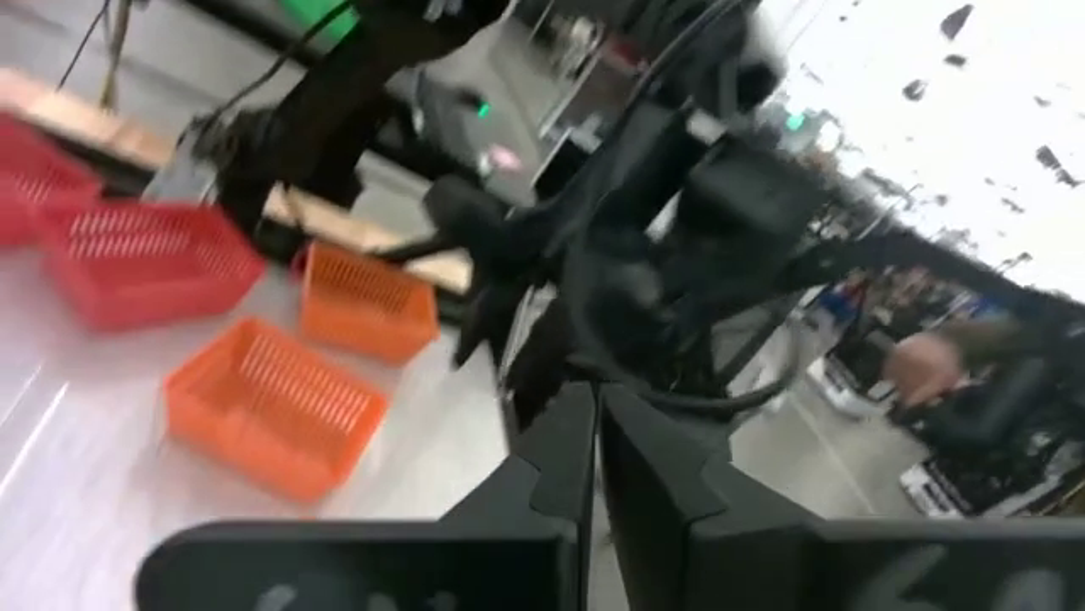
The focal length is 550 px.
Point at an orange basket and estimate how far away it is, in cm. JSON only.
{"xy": [268, 408], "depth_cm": 48.8}
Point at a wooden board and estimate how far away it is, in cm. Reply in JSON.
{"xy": [43, 104], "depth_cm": 60.4}
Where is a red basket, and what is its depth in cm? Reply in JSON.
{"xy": [156, 263], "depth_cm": 53.4}
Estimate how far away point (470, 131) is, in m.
1.185
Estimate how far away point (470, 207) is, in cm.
31.2
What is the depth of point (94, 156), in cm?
58.7
